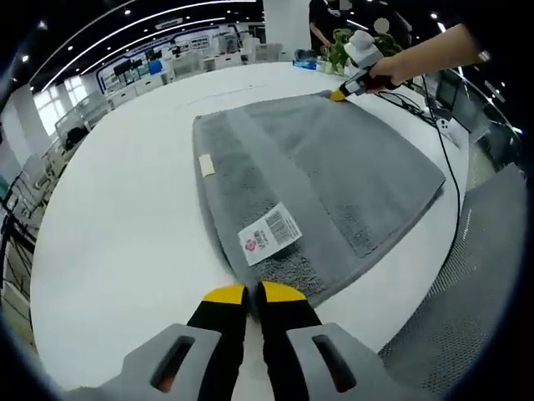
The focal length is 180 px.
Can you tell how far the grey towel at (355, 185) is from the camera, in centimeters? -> I'd estimate 17.4 cm.
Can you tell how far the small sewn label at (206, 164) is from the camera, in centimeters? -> I'd estimate 20.5 cm.
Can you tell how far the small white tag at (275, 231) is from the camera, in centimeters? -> I'd estimate 13.1 cm.
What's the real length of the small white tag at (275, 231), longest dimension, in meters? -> It's about 0.046 m long.
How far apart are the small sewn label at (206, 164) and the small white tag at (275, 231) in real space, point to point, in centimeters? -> roughly 12.7 cm
